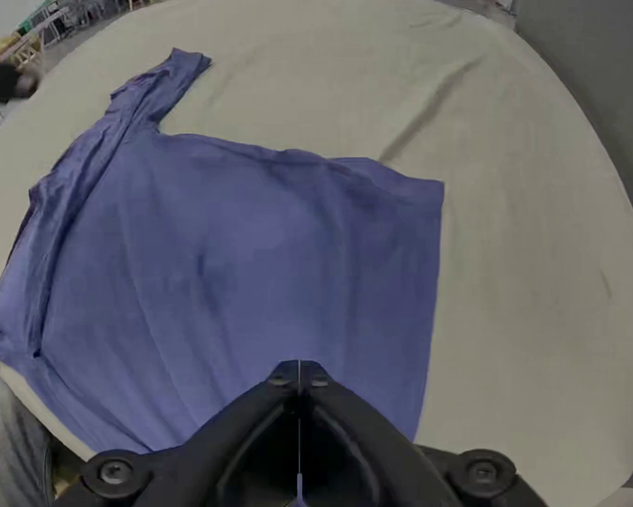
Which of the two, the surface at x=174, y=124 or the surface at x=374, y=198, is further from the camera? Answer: the surface at x=174, y=124
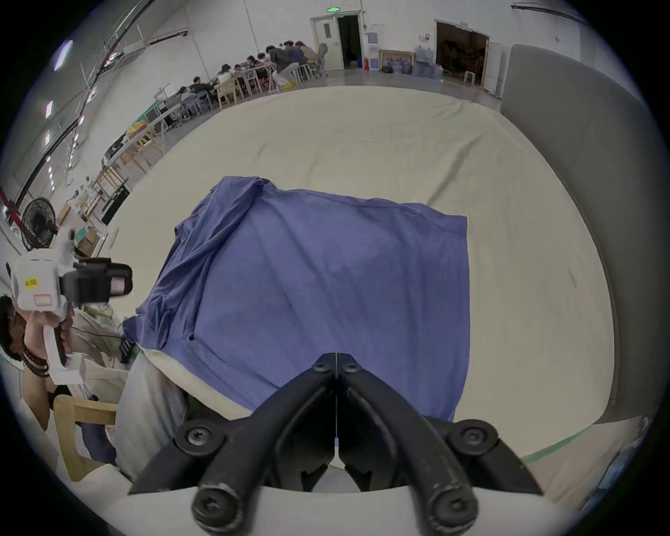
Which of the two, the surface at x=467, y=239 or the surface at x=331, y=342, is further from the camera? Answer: the surface at x=467, y=239
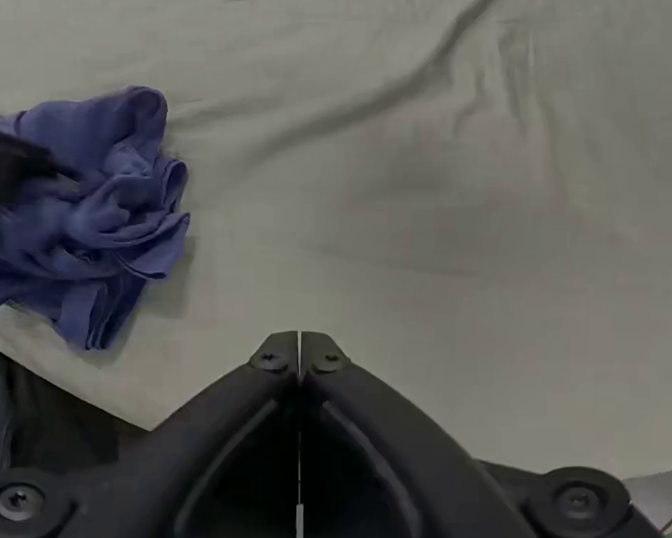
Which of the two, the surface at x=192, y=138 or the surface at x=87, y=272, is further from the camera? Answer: the surface at x=192, y=138
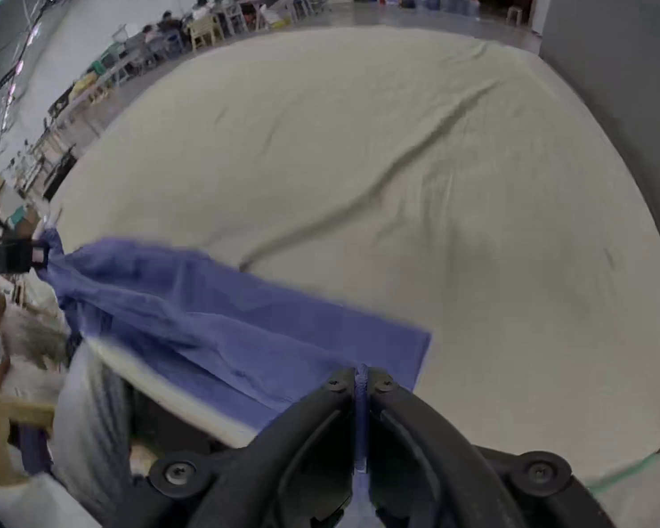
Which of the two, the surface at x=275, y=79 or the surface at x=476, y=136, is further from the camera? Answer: the surface at x=275, y=79
